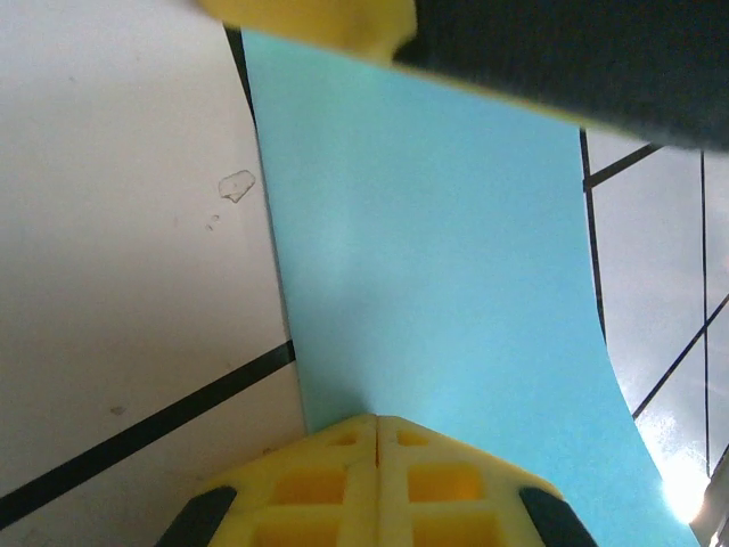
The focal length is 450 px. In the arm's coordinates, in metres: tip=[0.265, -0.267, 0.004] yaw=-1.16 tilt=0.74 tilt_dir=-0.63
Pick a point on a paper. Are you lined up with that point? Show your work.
Paper: at (428, 211)
Where the gripper would land, going straight down: (367, 439)
Gap right in the picture: about 0.016 m
Gap up in the picture: about 0.047 m
Picture right, in the arm's axes = (cos(yaw), sin(yaw)) = (cos(-1.16), sin(-1.16)) = (0.399, -0.917)
Picture up, in the arm's axes = (-sin(yaw), cos(yaw)) = (0.917, 0.399)
Move = gap right * picture right + gap up * picture up = 0.016 * (0.399, -0.917) + 0.047 * (0.917, 0.399) = (0.049, 0.004) m
Goal = tip + move = (0.265, -0.267) + (0.049, 0.004) = (0.314, -0.263) m
Distance to move = sqrt(0.049^2 + 0.004^2) = 0.049 m
Lined up (within 0.02 m)? 0.049 >= 0.02, so no
